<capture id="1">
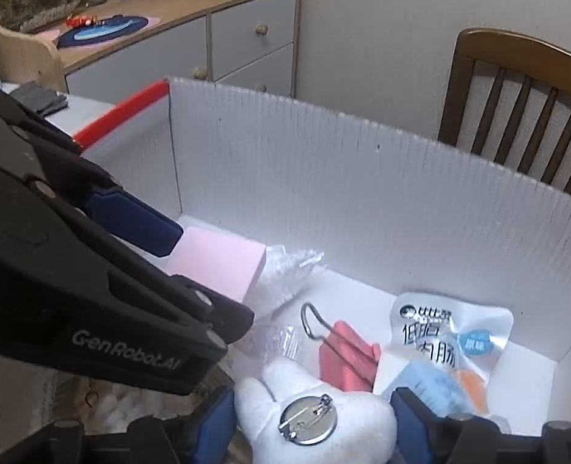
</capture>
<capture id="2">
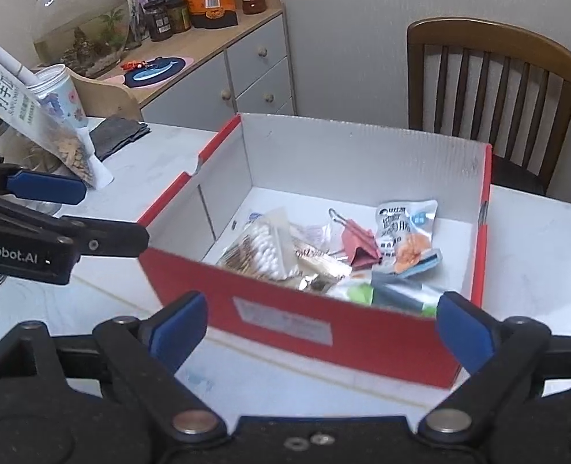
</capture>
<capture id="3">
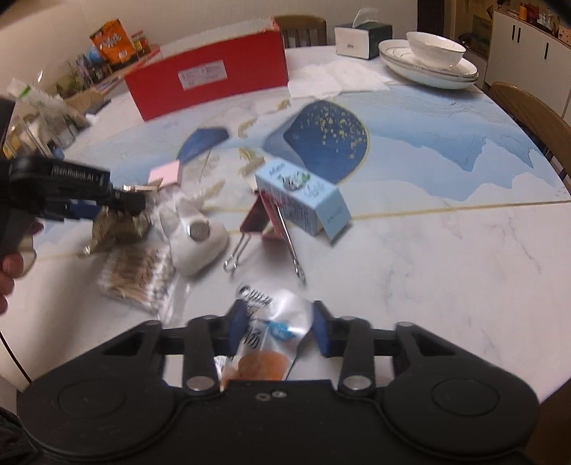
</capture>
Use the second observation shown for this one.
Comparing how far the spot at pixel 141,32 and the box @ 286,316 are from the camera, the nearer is the box @ 286,316.
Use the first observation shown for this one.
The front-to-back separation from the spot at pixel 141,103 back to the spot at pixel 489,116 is twenty-four inches.
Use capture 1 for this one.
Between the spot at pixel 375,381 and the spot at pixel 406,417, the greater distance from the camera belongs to the spot at pixel 375,381.
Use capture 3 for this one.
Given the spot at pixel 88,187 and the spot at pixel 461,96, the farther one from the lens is the spot at pixel 461,96.
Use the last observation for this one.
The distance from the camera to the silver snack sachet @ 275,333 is five inches.
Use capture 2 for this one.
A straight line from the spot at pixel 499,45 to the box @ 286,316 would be thirty-five inches long.
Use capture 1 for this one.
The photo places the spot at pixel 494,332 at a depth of nine inches.
